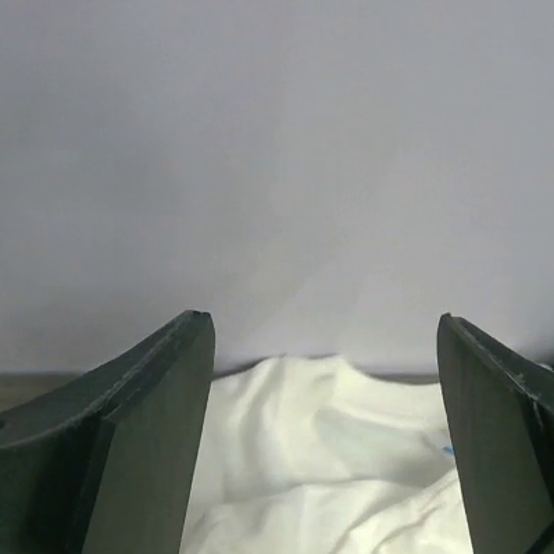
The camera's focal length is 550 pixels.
Right now, the white cloth at (325, 492) is 13.8 cm from the gripper tips.
